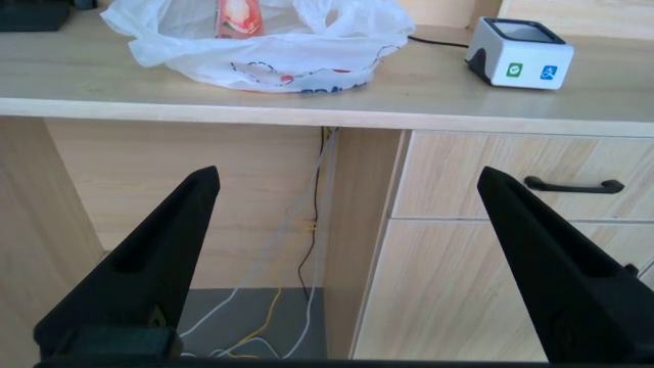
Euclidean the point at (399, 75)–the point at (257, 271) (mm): 957
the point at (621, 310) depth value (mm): 71
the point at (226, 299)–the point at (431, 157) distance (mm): 1029
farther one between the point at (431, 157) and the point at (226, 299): point at (226, 299)
